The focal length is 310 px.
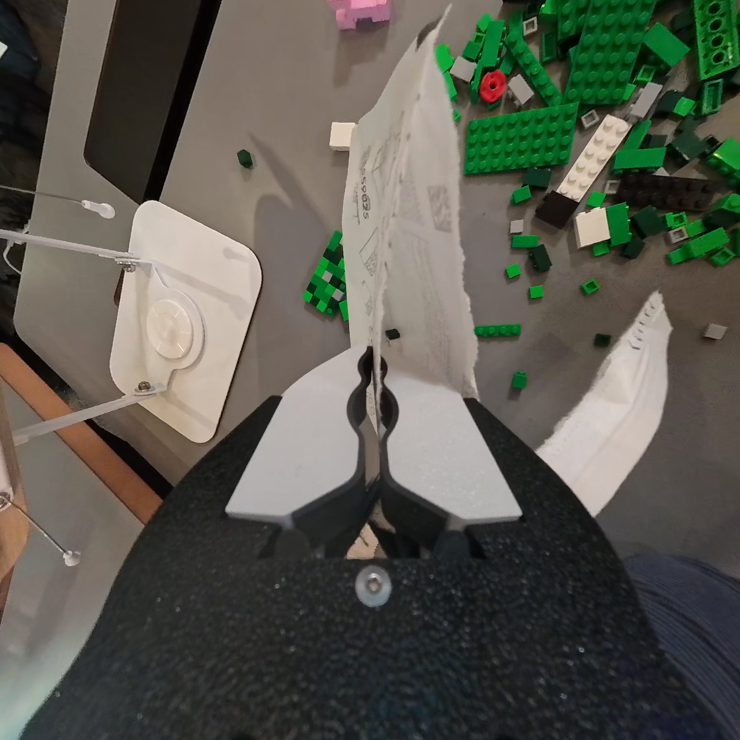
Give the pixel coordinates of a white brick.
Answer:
[342, 136]

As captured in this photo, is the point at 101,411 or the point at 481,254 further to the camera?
the point at 101,411

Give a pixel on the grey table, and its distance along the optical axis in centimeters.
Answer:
(280, 100), 25.6 centimeters

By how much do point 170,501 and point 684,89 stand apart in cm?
31.4

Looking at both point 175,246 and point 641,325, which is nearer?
point 641,325

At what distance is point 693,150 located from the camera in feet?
0.577

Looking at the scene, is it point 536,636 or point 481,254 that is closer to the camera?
point 536,636

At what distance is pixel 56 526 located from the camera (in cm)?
40.8

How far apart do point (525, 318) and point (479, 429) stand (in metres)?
0.174

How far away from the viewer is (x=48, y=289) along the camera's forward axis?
1.302 ft

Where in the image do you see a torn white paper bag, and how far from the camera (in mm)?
(416, 224), 80 mm

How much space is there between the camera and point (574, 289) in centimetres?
21.4

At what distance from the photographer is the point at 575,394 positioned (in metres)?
0.225

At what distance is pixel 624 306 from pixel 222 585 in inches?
10.24

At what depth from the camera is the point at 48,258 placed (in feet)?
1.265

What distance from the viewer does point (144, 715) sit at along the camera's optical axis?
38 mm

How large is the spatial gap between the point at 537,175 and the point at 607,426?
0.546ft

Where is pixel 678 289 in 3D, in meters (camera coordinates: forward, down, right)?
(0.196, -0.051, 0.194)

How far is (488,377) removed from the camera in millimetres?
243

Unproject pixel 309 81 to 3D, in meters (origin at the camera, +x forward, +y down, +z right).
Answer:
(0.245, -0.228, -0.048)
